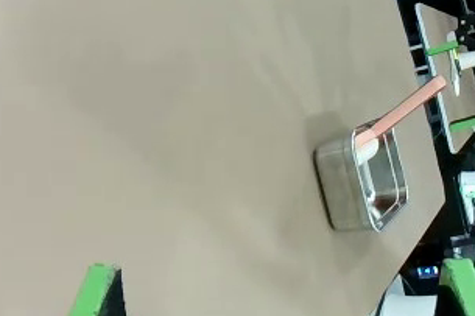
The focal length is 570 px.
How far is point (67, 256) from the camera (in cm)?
32.4
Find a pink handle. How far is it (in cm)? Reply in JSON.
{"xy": [436, 83], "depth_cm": 66.3}
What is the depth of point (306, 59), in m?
0.712
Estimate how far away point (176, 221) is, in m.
0.422
